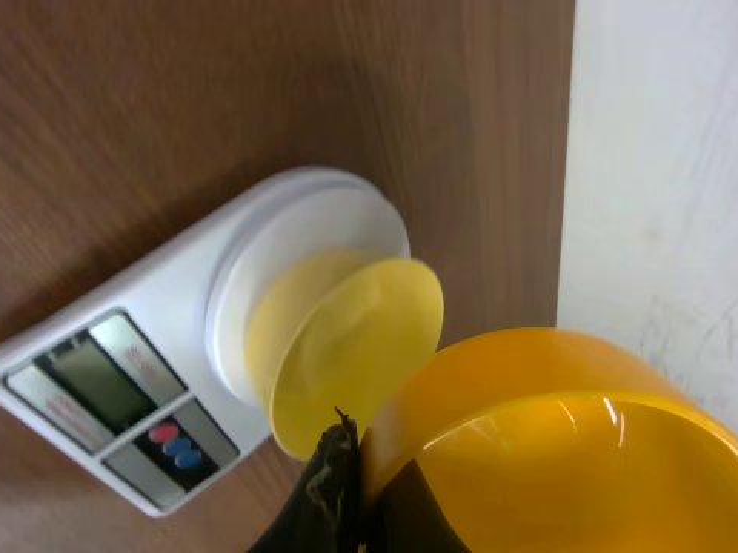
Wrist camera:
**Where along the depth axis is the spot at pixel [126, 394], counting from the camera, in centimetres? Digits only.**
24.6

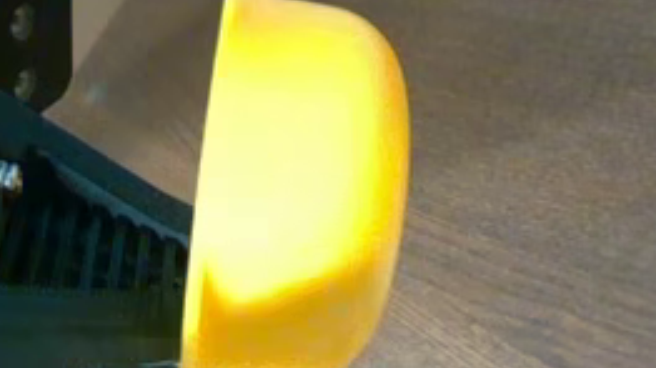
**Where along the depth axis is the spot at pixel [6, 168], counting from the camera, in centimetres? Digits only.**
14.1

